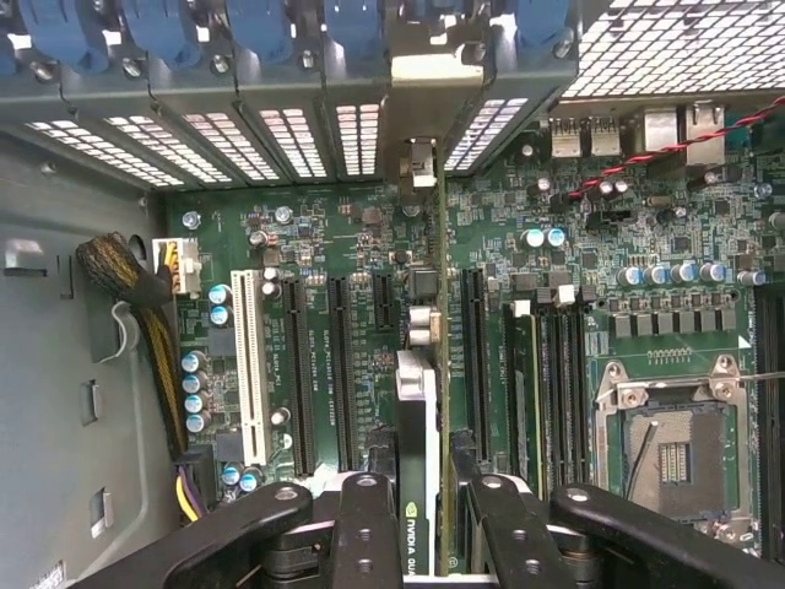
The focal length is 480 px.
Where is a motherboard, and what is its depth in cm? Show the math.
Pixel: (597, 338)
Edges: (182, 349), (754, 349)
Apparent size = 754 - 182 = 572 px
Real size ≈ 27.3 cm
Distance = focal length · real size / apparent size = 480 · 27.3 / 572 = 22.9 cm
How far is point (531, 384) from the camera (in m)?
0.221
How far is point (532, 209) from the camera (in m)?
0.225
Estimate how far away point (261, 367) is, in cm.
21.5
